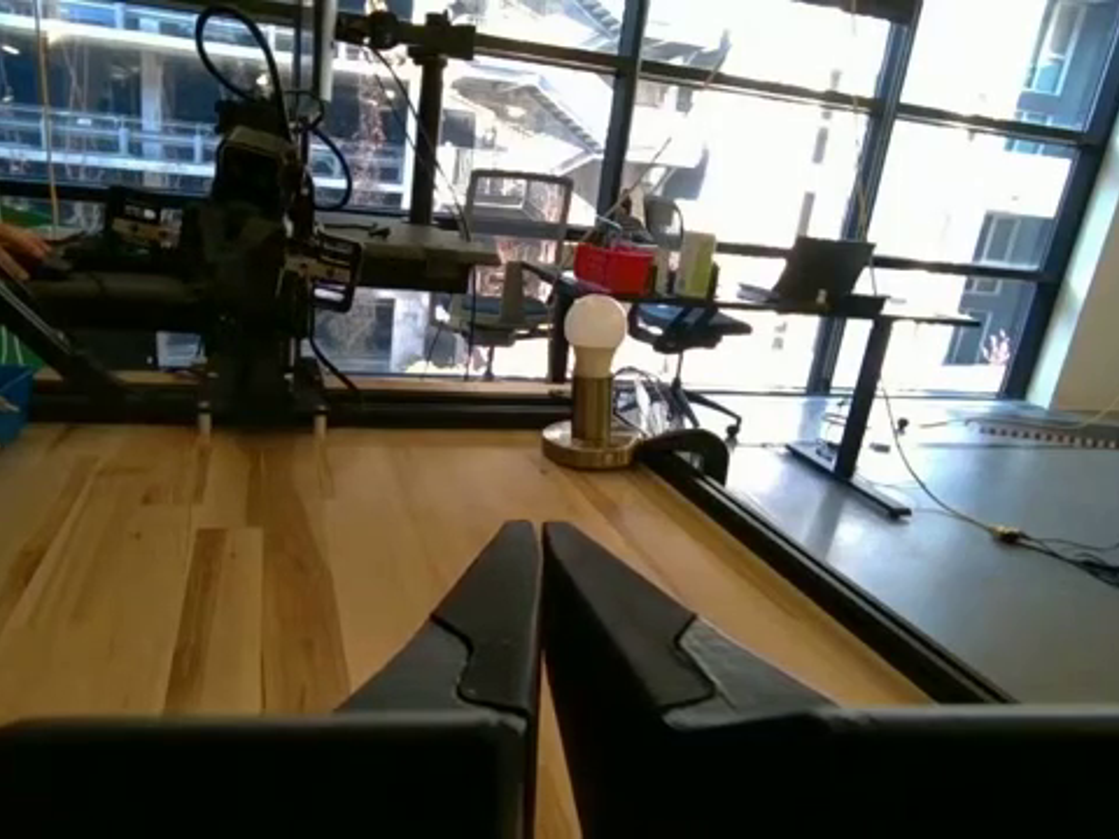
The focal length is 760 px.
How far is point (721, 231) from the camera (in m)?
3.893
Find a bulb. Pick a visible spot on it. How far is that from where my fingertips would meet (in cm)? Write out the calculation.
Where the fingertips would meet: at (547, 552), depth ≈ 10.9 cm
Bulb: at (597, 318), depth ≈ 70.9 cm
Forward = object depth - fingertip depth = 70.9 - 10.9 = 60.0 cm
Right of the fingertips ≈ 10.5 cm
Down from the fingertips ≈ -11.7 cm
Total distance = √(forward² + right² + down²) = √(60.0² + 10.5² + (-11.7)²) = 62.0 cm
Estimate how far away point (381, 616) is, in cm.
44.7
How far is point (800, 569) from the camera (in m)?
0.539
